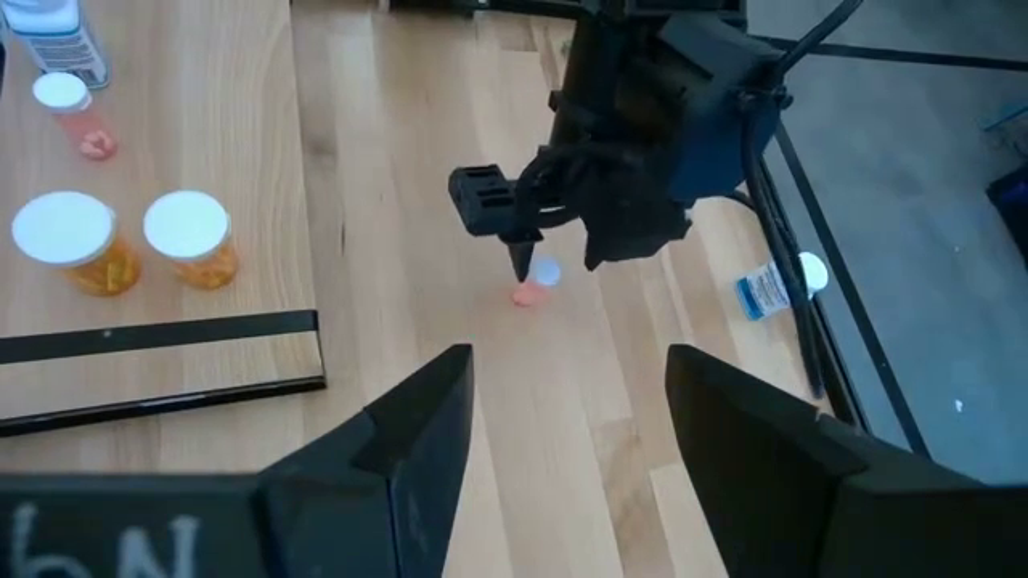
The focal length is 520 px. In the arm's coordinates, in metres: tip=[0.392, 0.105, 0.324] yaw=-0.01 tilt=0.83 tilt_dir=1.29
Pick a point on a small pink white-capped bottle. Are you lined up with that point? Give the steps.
Small pink white-capped bottle: pixel (534, 289)
Spot straight below the gripper: (408, 476)
Gap right in the picture ~ 0.089 m
Gap up in the picture ~ 0.153 m
Picture right, in the arm's axes = (cos(yaw), sin(yaw)) = (cos(-0.01), sin(-0.01)) = (1.000, -0.010)
Picture up, in the arm's axes = (-sin(yaw), cos(yaw)) = (0.010, 1.000)
Move = gap right * picture right + gap up * picture up = 0.089 * (1.000, -0.010) + 0.153 * (0.010, 1.000) = (0.091, 0.152) m
New position = tip + move = (0.392, 0.105) + (0.091, 0.152) = (0.483, 0.257) m
Distance to move = sqrt(0.091**2 + 0.152**2) = 0.177 m
Lined up (within 0.02 m)? 0.177 >= 0.02, so no
